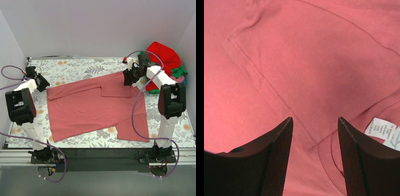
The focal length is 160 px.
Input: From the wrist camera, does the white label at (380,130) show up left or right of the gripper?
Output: right
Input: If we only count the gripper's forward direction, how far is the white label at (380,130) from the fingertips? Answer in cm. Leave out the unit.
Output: 2.7
